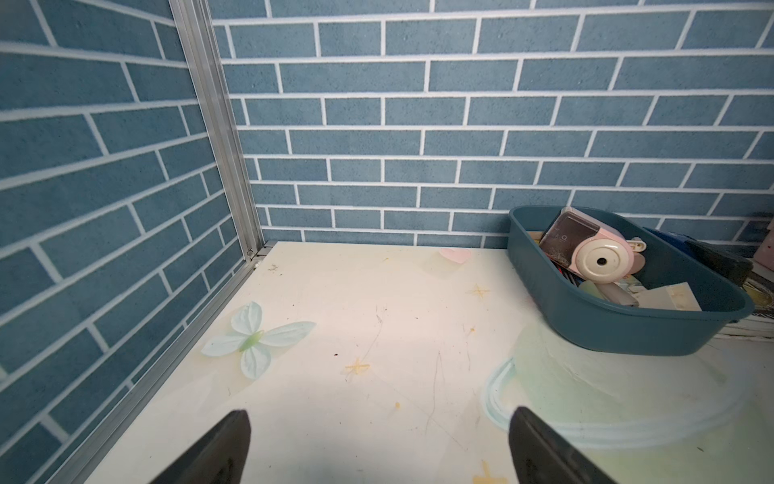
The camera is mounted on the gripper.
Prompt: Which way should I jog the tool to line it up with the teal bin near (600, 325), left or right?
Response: Confirmed: right.

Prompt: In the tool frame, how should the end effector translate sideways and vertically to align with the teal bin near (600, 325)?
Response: It's 20.9 cm to the right and 8.0 cm down in the gripper's frame.

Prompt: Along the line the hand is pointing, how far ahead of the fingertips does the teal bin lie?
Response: Roughly 13.8 cm ahead of the tips.

